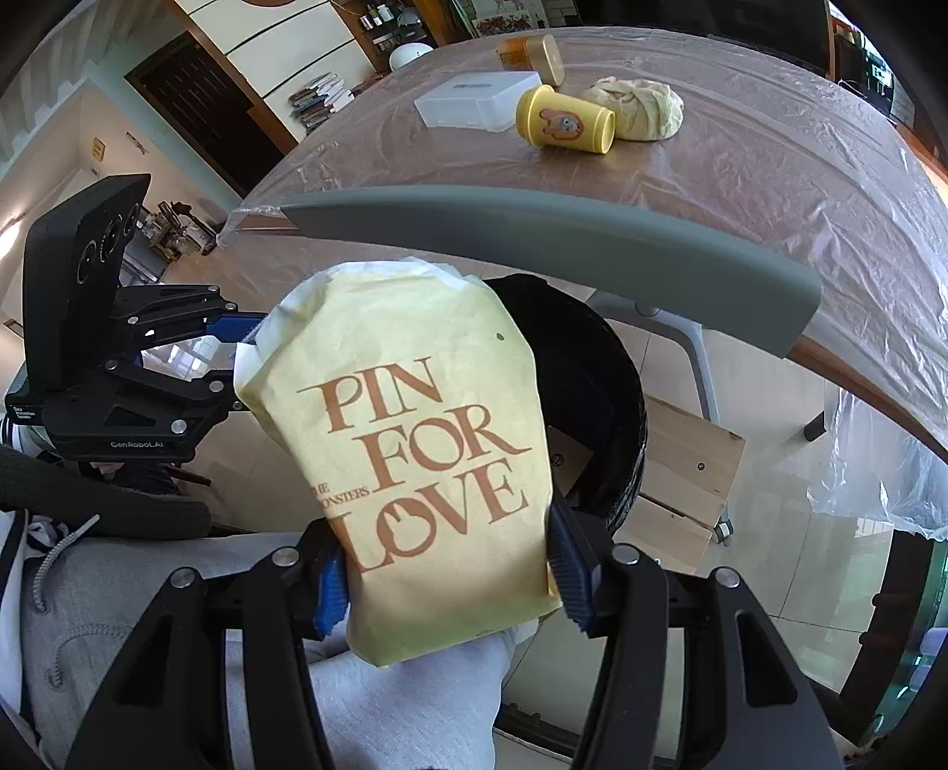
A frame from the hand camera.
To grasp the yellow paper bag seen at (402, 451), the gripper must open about 6.7 centimeters.
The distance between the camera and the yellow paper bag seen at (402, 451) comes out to 9.2 centimeters.
